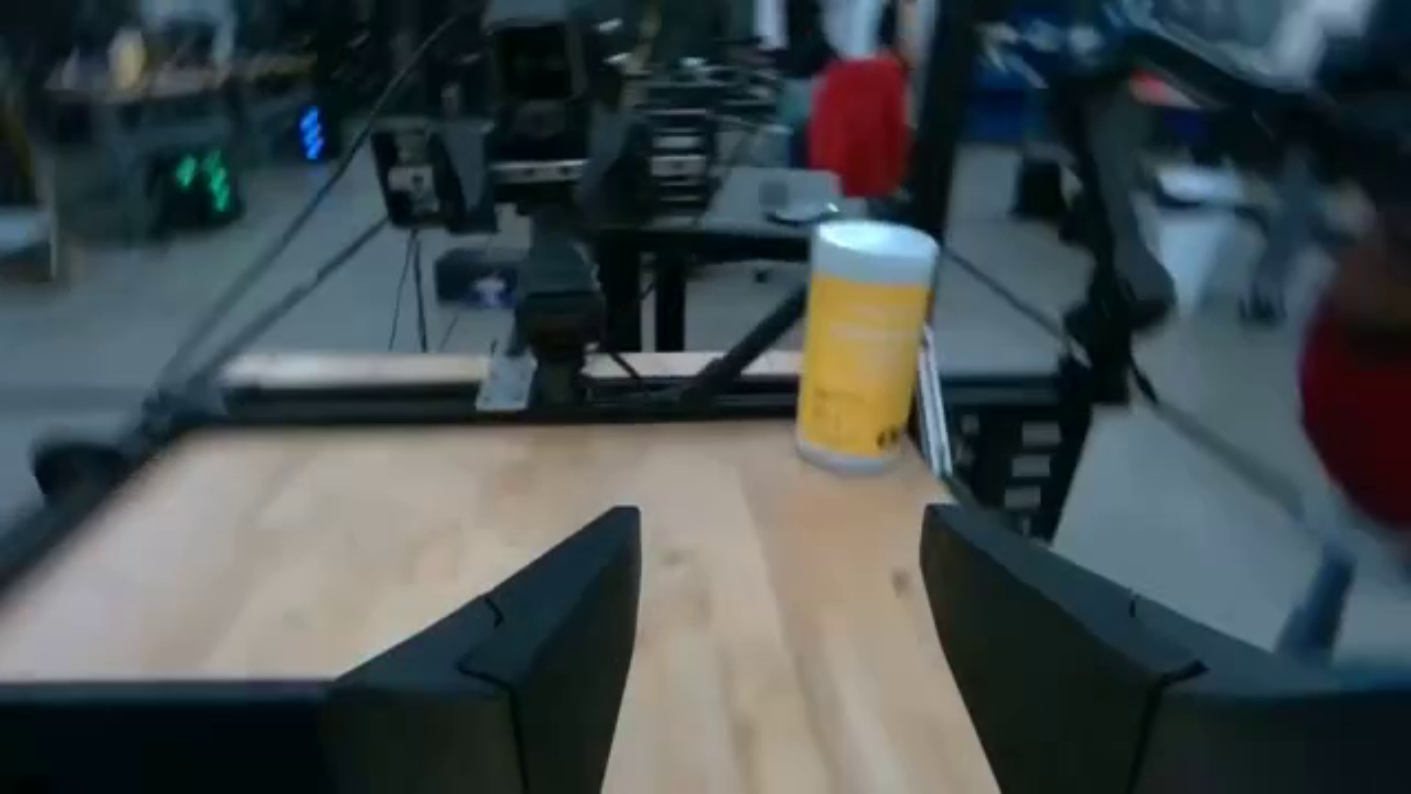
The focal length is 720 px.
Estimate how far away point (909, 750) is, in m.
0.414
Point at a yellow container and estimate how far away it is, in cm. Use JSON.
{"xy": [874, 256], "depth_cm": 58.7}
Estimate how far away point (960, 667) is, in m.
0.094
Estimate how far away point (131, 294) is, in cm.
333.4
